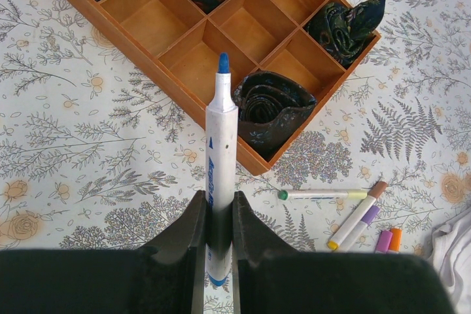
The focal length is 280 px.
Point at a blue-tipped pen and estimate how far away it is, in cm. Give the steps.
Location: (221, 140)
Edges: (205, 169), (235, 169)
Size in the image = 235 - 205 = 30 px
Actual size ~ 1.2 cm
Distance from the camera = focal length * actual size / size in the image = 280 * 1.2 / 30 = 11.2 cm
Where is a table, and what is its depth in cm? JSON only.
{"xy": [44, 163], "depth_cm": 30.6}
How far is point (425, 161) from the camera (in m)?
0.420
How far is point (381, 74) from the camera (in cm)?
43.3
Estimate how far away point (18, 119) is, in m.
0.308
